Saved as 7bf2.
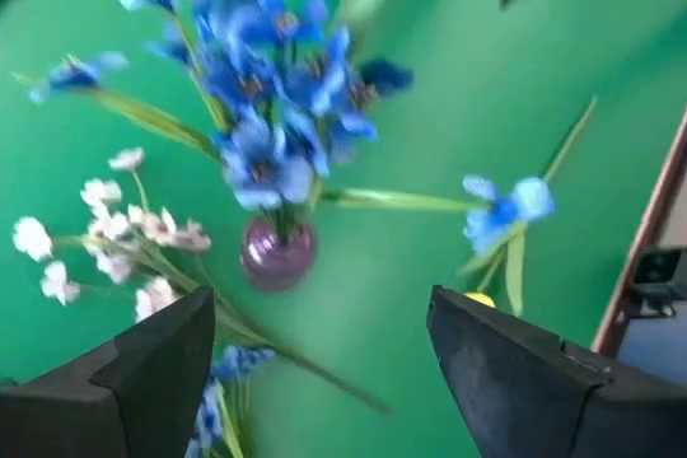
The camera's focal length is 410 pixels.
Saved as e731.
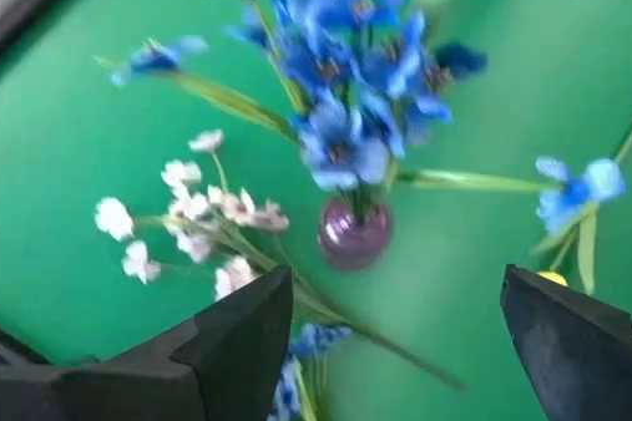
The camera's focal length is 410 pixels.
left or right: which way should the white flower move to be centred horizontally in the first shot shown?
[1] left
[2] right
2
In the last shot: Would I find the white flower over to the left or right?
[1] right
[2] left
2
